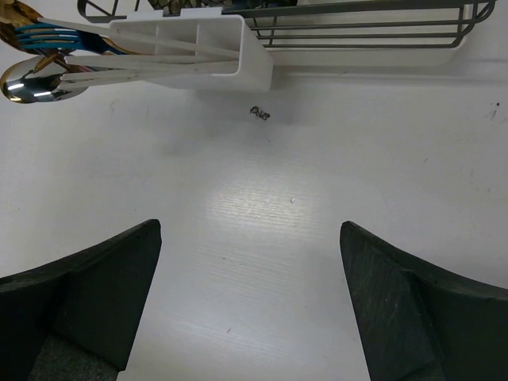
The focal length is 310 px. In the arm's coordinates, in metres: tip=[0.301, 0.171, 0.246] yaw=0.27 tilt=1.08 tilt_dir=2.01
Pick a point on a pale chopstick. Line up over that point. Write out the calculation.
Pale chopstick: pixel (151, 39)
Where the gripper would land: (318, 239)
Gap right in the image ≈ -0.136 m
Gap up in the image ≈ 0.190 m
Image right, in the arm's axes = (cos(yaw), sin(yaw)) = (cos(0.27), sin(0.27)) = (0.964, 0.267)
Image up, in the arm's axes = (-sin(yaw), cos(yaw)) = (-0.267, 0.964)
Move = gap right × image right + gap up × image up = -0.136 × (0.964, 0.267) + 0.190 × (-0.267, 0.964) = (-0.182, 0.147) m
Target = tip + move = (0.301, 0.171) + (-0.182, 0.147) = (0.119, 0.318) m
Distance to move = √((-0.182)² + 0.147²) = 0.234 m
Lined up to begin with (within 0.02 m)? 0.234 ≥ 0.02, so no
